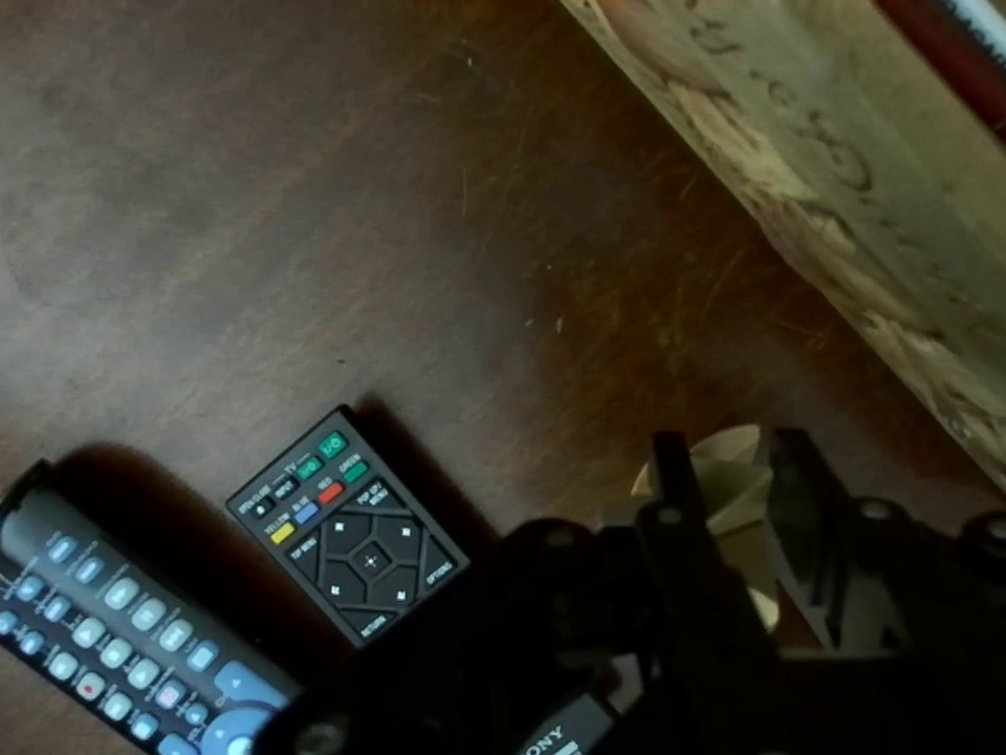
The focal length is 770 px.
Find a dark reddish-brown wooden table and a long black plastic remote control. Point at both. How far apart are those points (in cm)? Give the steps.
Dark reddish-brown wooden table: at (234, 211), depth ≈ 22.8 cm
Long black plastic remote control: at (117, 628), depth ≈ 21.7 cm
Difference across the image ≈ 12.3 cm
Depth difference = 22.8 − 21.7 = 1.1 cm
Total distance = √(difference across the image² + depth difference²) = √(12.3² + 1.1²) = 12.3 cm
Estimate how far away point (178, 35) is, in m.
0.222
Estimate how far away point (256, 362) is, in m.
0.234
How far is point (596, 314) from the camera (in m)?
0.232
